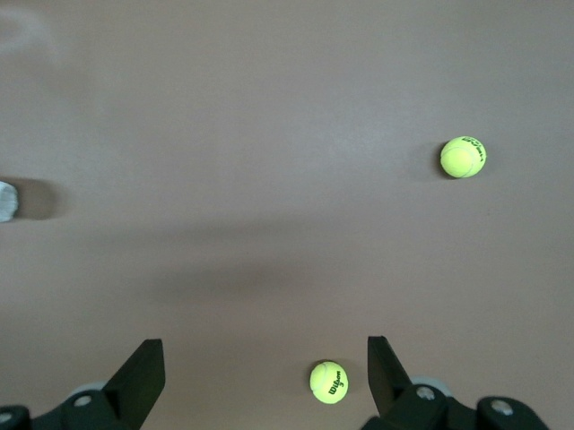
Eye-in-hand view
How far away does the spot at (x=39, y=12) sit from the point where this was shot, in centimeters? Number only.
61
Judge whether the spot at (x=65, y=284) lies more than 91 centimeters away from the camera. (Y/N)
N.
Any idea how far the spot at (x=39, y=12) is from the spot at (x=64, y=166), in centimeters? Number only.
27
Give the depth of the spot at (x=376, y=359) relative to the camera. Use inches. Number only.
5
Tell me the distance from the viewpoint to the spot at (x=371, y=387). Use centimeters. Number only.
15
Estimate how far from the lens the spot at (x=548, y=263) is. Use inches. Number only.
24
